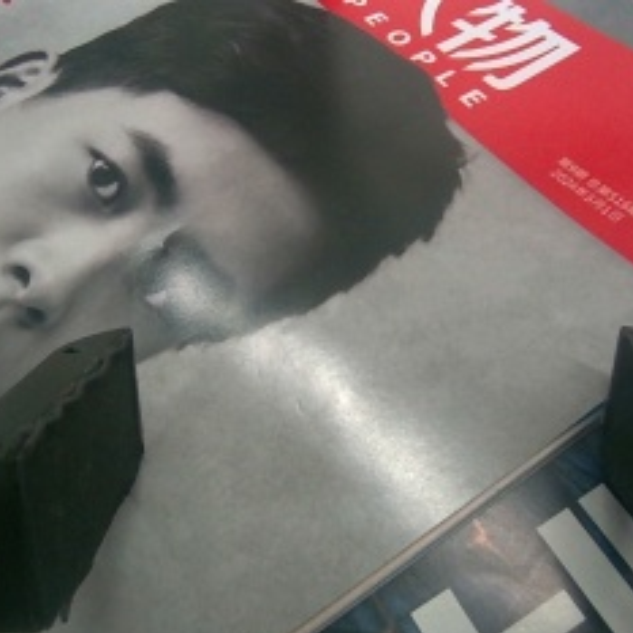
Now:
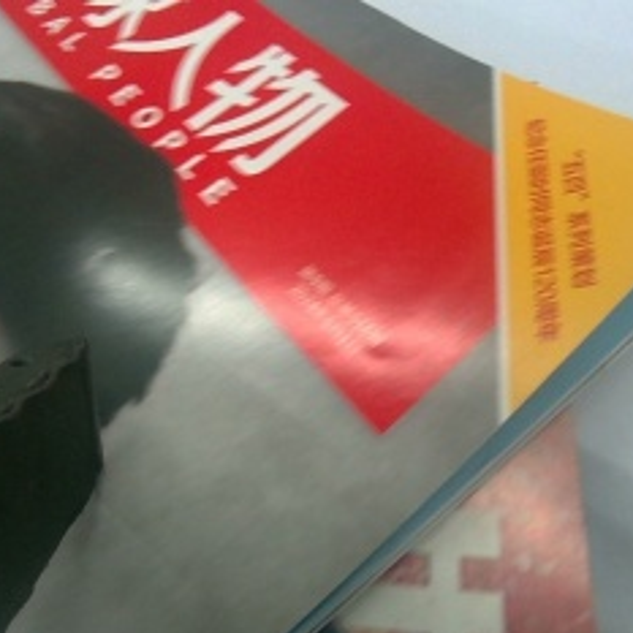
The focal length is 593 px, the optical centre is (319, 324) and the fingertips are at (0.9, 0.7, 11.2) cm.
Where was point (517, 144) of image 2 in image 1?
out of view
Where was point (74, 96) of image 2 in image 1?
[332, 14]
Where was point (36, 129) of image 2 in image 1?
[298, 32]
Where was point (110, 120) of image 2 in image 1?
[369, 36]
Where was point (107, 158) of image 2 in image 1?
[363, 60]
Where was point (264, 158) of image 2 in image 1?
[511, 79]
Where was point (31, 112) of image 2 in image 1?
[290, 19]
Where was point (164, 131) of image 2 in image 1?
[417, 49]
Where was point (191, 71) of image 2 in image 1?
[433, 9]
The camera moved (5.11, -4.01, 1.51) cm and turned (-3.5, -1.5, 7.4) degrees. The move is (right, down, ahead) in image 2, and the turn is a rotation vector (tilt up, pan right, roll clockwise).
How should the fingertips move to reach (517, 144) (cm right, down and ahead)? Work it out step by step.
Same point in image 1: out of view, so can't triangulate
Estimated depth ≈ 10.5 cm
Right of the camera = (x - centre x) · depth / focal length = (517 - 319) · 10.5 / 593 = 3.5 cm
Down from the camera = (y - centre y) · depth / focal length = (144 - 324) · 10.5 / 593 = -3.2 cm
From the fingertips = (right, down, depth) - fingertips = (3.5, -3.2, 10.5) - (0.9, 0.7, 11.2) = (2.6, -3.9, -0.7) cm
Would the fingertips close on that exact spot? no
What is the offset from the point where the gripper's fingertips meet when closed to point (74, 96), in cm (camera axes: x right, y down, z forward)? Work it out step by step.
Same point in image 1: (332, 14)
Lens distortion: small
Without the rotation = (332, 14) rotated by (3.5, 1.5, -7.4) degrees = (304, -34)
Parallax in x = 304 - 74 = 230 px
Pixels from centre = 304 - 319 = -15 px
Depth = (focal length · move right - pixels from centre · move ahead) / parallax = (593 · 5.11 - (-15) · 1.51) / 230 = (3030.23 - (-22.65)) / 230 = 3052.88 / 230 = 13.3 cm
Right of the camera = (x - centre x) · depth / focal length = (74 - 319) · 13.3 / 593 = -5.5 cm
Down from the camera = (y - centre y) · depth / focal length = (96 - 324) · 13.3 / 593 = -5.1 cm
From the fingertips = (right, down, depth) - fingertips = (-5.5, -5.1, 13.3) - (0.9, 0.7, 11.2) = (-6.4, -5.8, 2.1) cm
Would the fingertips close on that exact spot? no
